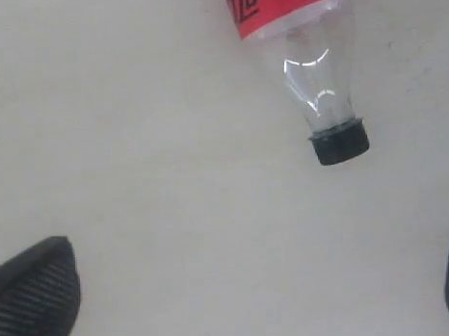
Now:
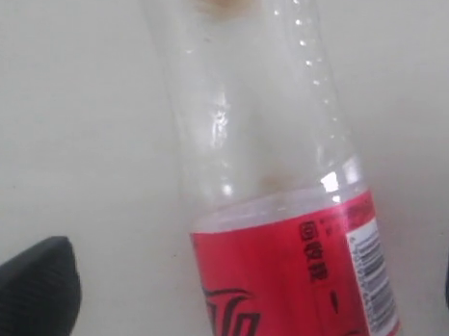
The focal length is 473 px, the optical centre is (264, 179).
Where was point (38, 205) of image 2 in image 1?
[115, 11]
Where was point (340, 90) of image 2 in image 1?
out of view
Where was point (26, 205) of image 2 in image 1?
[108, 12]
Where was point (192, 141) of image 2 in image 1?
out of view
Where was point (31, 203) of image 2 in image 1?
[111, 10]
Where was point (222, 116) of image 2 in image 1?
out of view
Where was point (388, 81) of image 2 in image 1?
out of view
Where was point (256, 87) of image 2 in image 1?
out of view
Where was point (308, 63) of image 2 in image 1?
out of view
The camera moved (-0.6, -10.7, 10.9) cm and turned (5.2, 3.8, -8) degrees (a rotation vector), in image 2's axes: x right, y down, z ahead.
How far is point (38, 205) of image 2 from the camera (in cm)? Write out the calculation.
Match in image 1: (115, 11)
Lens distortion: small
Without the rotation = (115, 11) rotated by (-5.2, -3.8, 8) degrees = (107, 34)
Disparity in y = 34 − 205 = -171 px
Pixels from centre = 34 − 179 = -145 px
Depth = (focal length × move down − pixels from centre × move ahead) ÷ disparity = (473 × (-10.7) − (-145) × 10.9) ÷ (-171) = (-5061.1 − (-1580.5)) ÷ (-171) = -3480.6 ÷ (-171) = 20.4 cm
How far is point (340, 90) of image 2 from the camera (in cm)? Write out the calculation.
Match in image 1: out of view, so can't triangulate
Depth by eye ≈ 19.7 cm
